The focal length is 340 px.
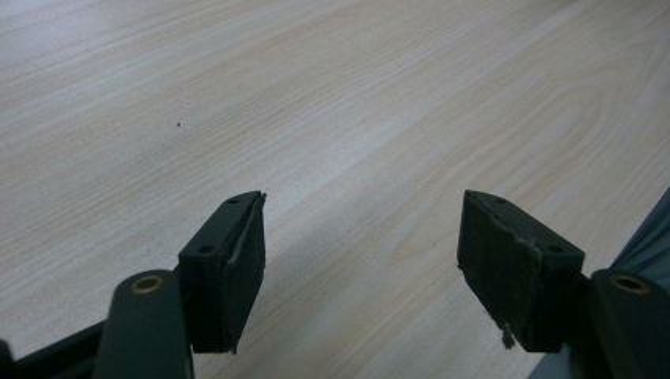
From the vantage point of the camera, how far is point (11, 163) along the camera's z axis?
157 mm

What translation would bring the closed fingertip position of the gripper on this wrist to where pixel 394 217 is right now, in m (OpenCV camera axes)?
(0.022, 0.007, 0.070)

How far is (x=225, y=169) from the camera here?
175mm

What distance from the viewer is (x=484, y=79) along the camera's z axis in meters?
0.239

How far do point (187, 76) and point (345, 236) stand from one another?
12.6 cm

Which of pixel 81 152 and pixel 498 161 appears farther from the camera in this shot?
pixel 498 161

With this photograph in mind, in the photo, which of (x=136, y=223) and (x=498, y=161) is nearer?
(x=136, y=223)

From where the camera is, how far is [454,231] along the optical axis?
187mm

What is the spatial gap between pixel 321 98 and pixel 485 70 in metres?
0.125

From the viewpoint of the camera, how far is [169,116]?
7.14 inches

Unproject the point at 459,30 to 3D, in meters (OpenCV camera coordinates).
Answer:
(0.092, -0.119, 0.255)

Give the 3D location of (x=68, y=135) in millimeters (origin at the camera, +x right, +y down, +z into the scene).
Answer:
(-131, -27, 167)

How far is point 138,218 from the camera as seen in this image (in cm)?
15.7

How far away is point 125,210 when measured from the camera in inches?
6.19

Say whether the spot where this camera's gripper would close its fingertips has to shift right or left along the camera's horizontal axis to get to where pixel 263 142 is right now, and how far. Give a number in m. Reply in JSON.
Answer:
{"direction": "left", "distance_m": 0.049}

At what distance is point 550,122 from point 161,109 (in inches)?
9.66

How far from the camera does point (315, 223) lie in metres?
0.173

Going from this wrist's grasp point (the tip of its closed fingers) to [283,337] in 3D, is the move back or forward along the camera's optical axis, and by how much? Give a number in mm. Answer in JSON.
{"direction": "forward", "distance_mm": 37}

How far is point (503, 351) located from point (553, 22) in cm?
26.3

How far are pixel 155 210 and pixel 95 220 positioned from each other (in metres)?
0.025

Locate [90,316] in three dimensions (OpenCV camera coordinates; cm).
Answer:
(-9.9, 5.2, 13.8)

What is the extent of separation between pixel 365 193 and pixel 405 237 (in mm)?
31

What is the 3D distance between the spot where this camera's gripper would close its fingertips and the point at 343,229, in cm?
6.3

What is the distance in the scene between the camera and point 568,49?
0.268 meters

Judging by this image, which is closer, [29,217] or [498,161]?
[29,217]
